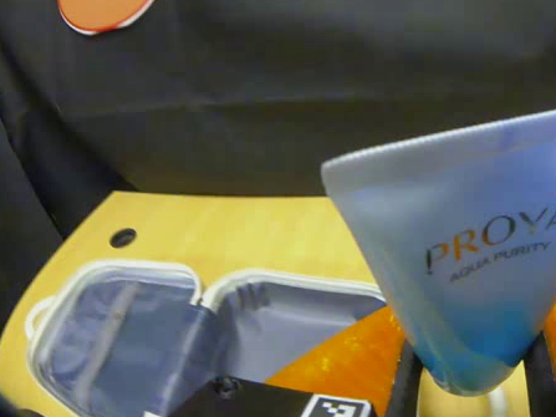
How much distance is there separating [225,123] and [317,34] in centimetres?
20.3

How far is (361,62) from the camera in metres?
0.445

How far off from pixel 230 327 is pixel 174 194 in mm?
366

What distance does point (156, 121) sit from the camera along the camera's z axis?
621 mm

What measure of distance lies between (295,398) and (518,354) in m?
0.064

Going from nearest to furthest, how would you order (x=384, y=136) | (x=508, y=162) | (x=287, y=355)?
(x=508, y=162)
(x=287, y=355)
(x=384, y=136)

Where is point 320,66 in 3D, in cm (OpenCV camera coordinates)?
(4.5, -19.7, 46.8)

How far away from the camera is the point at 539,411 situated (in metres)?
0.069

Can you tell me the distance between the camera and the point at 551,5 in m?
0.308

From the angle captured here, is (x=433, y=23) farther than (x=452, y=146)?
Yes

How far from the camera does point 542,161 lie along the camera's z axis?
5.2cm

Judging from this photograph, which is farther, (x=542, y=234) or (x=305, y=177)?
(x=305, y=177)

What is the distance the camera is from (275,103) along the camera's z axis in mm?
525

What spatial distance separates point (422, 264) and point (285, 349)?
1.131 ft

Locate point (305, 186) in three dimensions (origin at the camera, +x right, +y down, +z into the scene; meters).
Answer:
(0.042, -0.038, 0.593)

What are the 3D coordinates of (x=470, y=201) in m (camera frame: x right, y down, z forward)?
(0.031, -0.001, 0.059)

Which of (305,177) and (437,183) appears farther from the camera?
(305,177)

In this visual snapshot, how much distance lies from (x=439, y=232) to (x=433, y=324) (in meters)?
0.032

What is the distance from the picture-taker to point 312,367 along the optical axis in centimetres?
10.7

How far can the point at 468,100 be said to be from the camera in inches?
16.66

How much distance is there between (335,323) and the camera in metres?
0.381

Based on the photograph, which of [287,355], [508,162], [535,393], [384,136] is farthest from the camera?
[384,136]
